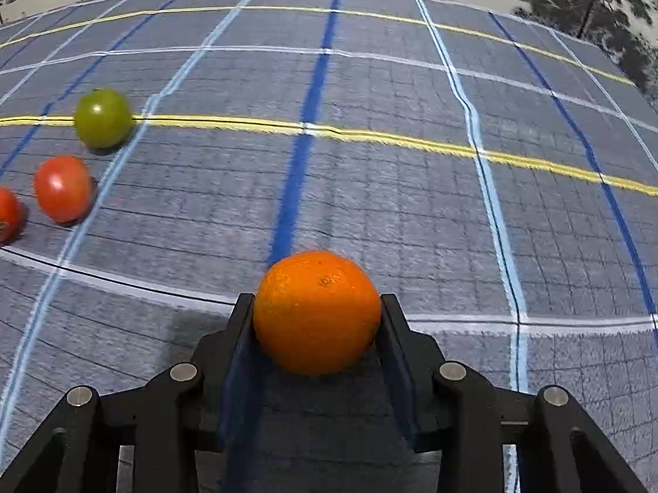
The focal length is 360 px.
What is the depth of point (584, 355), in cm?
11.7
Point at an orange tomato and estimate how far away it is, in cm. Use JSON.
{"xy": [64, 188], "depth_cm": 14.0}
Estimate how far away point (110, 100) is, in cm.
17.2
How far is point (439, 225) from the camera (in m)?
0.162
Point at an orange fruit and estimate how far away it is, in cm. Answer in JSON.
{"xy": [317, 304], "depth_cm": 9.8}
